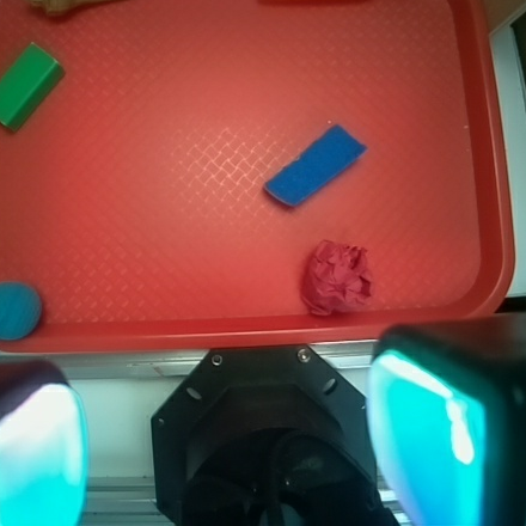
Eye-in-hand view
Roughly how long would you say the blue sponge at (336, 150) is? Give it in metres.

0.071 m

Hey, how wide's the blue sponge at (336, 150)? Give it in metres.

0.027 m

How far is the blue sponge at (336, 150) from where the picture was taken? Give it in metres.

0.281 m

